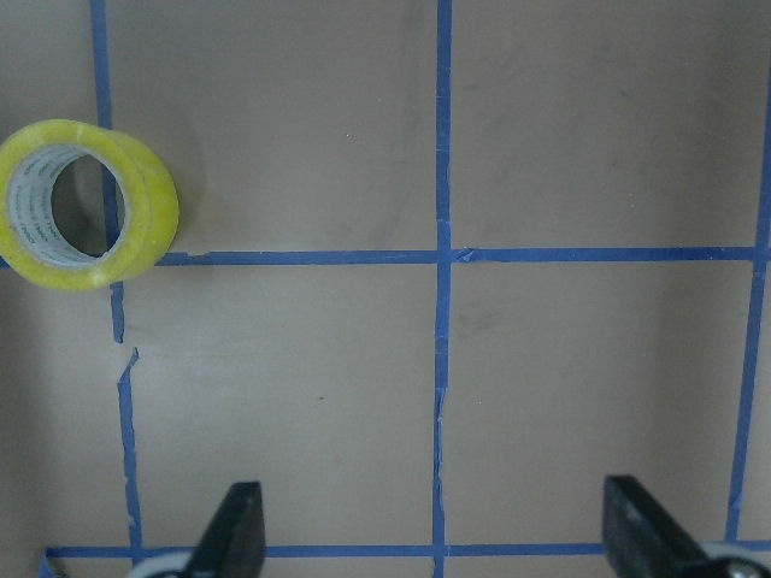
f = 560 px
Is the tape near [36, 153] left or right of the robot hand? -> Left.
Compute the depth of the tape near [36, 153] in camera coordinates. -> 0.363 m.
Determine, in the wrist camera frame, whether the TCP must shift up or down to point straight at the tape near [36, 153]. -> Up.
